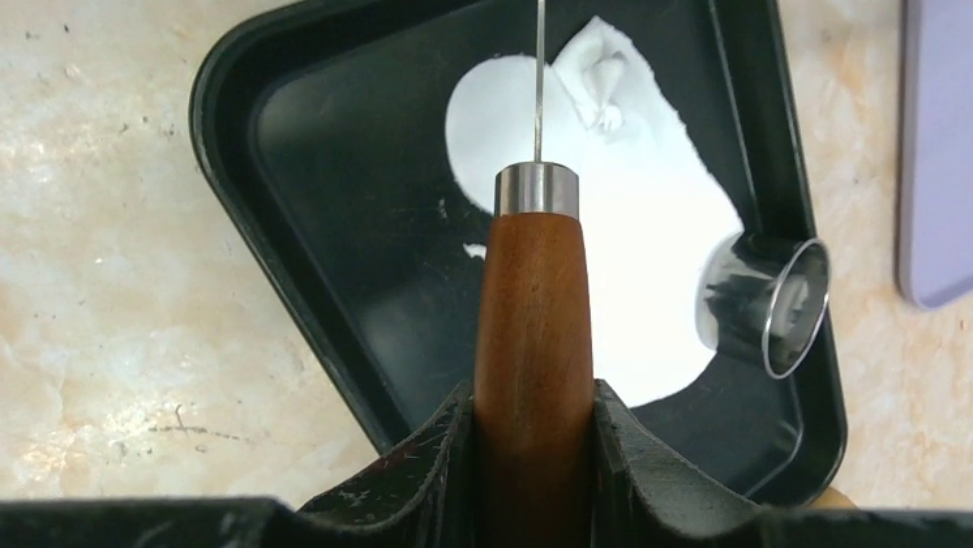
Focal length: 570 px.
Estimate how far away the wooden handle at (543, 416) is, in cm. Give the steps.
Actual size: about 2.3 cm
Edges: (475, 416), (591, 416)
Apparent size = 591 - 475 = 116 px
Distance from the camera = focal length * actual size / apparent size = 570 * 2.3 / 116 = 11.3 cm
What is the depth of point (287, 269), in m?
0.202
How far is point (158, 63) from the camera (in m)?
0.177
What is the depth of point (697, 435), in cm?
32.7
